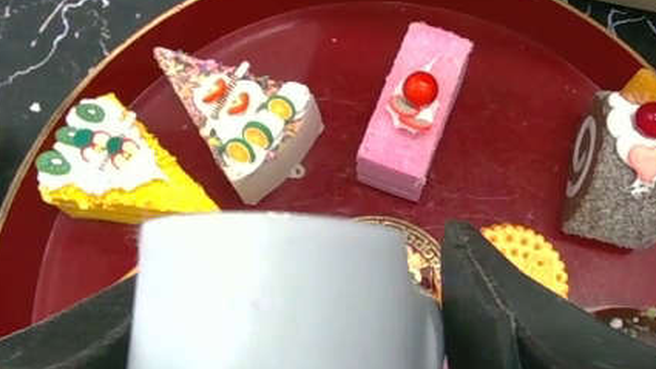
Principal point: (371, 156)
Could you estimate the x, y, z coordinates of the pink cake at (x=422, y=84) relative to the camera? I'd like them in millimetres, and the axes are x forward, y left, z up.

[254, -19, 27]

